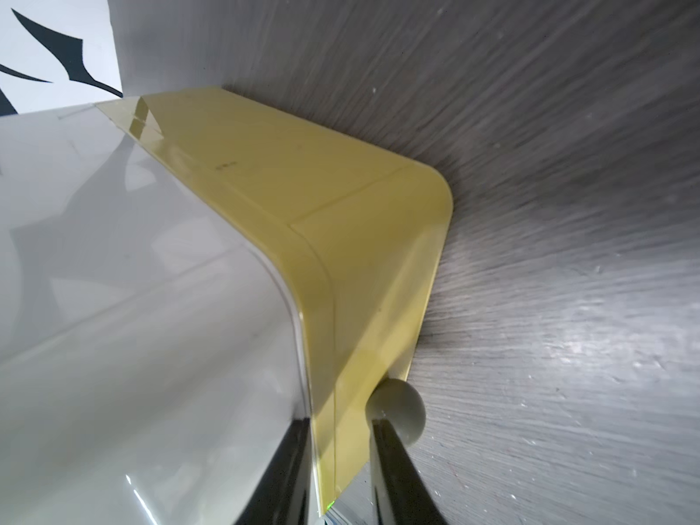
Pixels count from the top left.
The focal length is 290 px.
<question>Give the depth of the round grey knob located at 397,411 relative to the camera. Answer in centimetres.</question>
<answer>12.6 cm.</answer>
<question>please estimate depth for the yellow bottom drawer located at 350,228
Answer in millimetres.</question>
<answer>80 mm.</answer>
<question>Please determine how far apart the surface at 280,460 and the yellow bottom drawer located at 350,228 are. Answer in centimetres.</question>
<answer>5.9 cm.</answer>
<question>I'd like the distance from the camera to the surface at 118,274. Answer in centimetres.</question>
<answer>6.7 cm.</answer>
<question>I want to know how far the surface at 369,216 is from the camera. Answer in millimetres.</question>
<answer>84 mm.</answer>
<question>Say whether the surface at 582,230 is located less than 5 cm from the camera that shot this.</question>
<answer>Nope.</answer>
